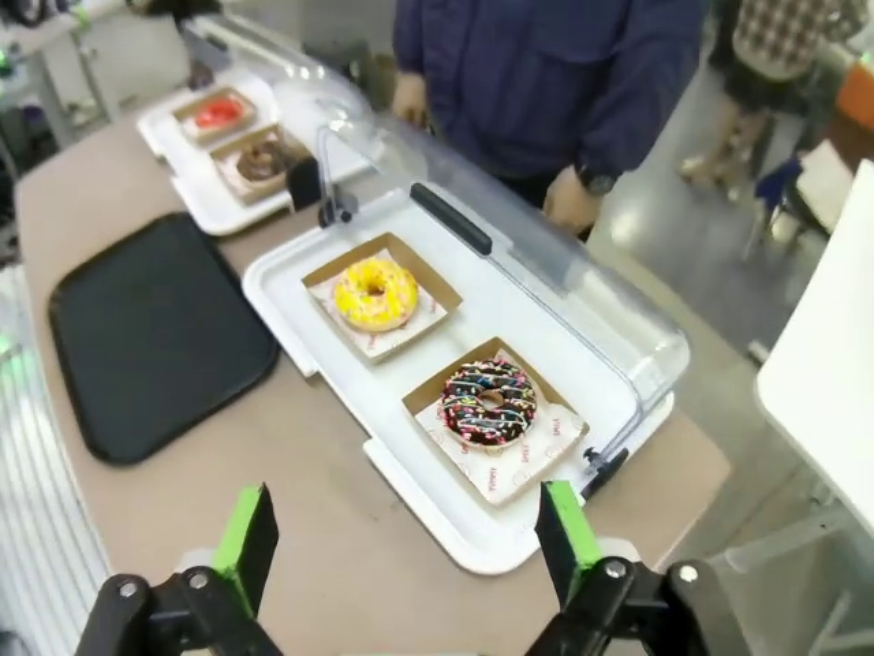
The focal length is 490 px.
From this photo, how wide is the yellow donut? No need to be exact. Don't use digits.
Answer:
Nine centimetres
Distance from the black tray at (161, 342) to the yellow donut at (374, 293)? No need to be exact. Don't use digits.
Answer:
Twenty-seven centimetres
